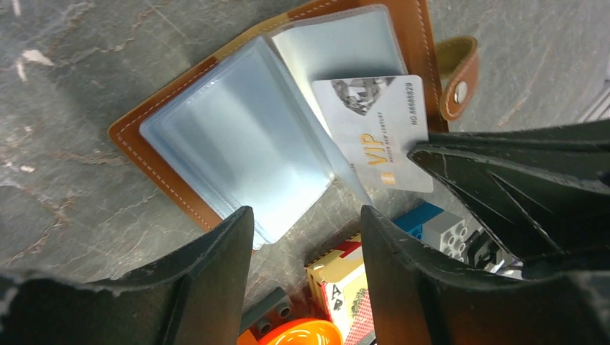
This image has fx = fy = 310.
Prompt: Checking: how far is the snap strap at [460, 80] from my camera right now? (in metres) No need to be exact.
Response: Roughly 0.13 metres from the viewpoint.

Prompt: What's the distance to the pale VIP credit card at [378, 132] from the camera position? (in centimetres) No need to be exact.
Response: That's 17 centimetres.

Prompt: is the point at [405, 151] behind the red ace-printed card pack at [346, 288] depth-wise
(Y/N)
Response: N.

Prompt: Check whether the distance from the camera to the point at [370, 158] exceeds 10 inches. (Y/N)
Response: N.

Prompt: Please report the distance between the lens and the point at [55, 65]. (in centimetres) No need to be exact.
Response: Depth: 11 centimetres.

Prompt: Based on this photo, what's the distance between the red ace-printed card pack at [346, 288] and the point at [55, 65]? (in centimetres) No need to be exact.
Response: The distance is about 20 centimetres.

